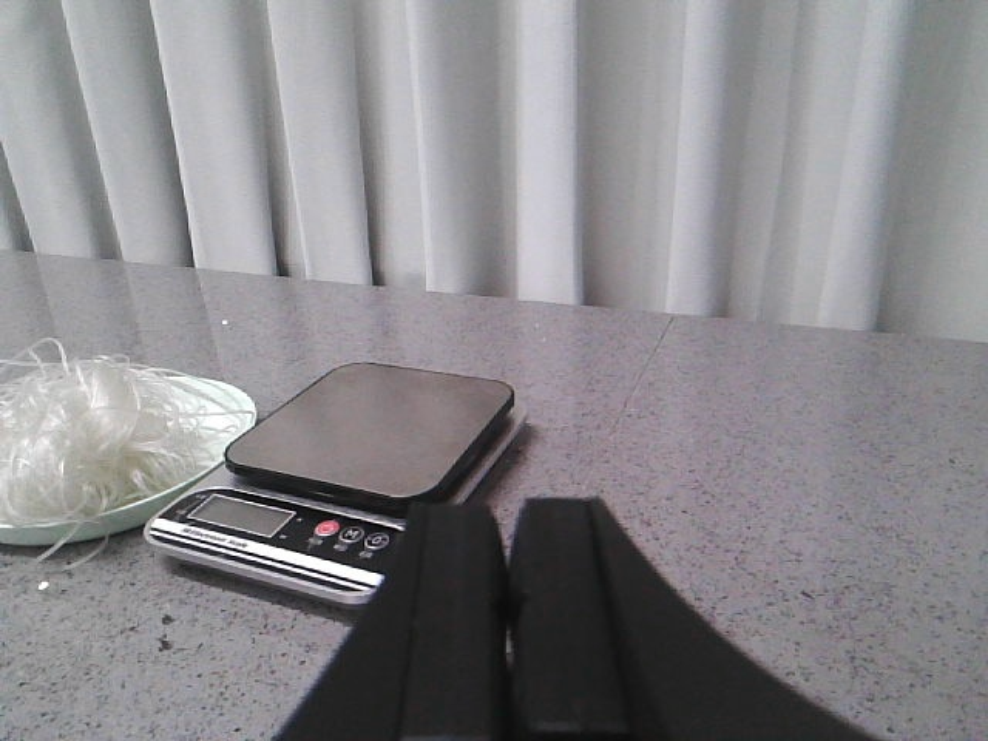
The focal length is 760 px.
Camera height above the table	253 mm
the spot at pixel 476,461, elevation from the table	23 mm
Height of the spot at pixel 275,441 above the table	35 mm
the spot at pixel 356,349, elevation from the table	0 mm
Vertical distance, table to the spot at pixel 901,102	185 mm
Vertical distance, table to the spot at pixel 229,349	0 mm
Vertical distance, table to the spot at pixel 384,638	197 mm
